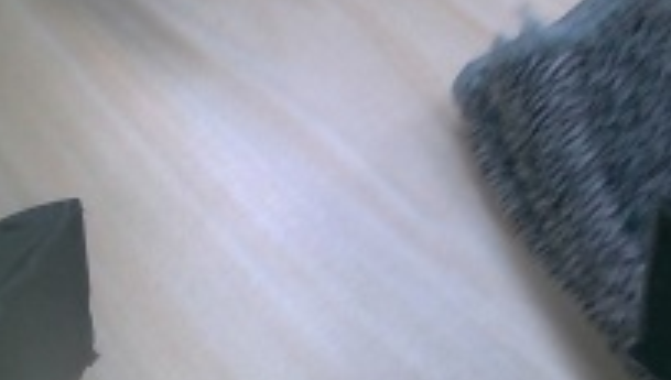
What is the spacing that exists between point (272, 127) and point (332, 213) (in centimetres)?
3.4

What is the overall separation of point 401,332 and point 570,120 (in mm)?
63

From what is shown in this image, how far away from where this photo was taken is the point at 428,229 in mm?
190

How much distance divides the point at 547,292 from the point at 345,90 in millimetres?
82

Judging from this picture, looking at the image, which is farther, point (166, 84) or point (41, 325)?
point (166, 84)

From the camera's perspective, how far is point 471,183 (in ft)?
0.644

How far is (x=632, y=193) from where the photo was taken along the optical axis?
6.43 inches

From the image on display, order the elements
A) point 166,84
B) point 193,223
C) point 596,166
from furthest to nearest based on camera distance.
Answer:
point 166,84
point 193,223
point 596,166

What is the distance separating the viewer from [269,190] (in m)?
0.199

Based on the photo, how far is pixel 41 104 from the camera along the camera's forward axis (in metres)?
0.222

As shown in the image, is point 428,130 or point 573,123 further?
point 428,130

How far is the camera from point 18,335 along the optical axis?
0.075 meters

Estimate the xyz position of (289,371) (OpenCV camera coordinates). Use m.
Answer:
(-0.011, 0.044, 0.172)

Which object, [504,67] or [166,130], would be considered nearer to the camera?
[504,67]

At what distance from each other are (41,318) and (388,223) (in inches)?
4.74

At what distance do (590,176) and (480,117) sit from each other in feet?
0.110

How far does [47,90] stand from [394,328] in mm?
134

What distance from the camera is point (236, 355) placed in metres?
0.176

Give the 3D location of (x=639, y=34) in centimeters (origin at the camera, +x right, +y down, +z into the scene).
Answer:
(7.0, -3.6, 16.9)

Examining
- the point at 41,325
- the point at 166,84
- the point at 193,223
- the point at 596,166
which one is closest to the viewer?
the point at 41,325

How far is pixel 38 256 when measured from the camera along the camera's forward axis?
0.269 feet

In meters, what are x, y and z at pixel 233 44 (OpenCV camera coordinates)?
(-0.033, -0.047, 0.229)

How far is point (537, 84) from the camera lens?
0.166m
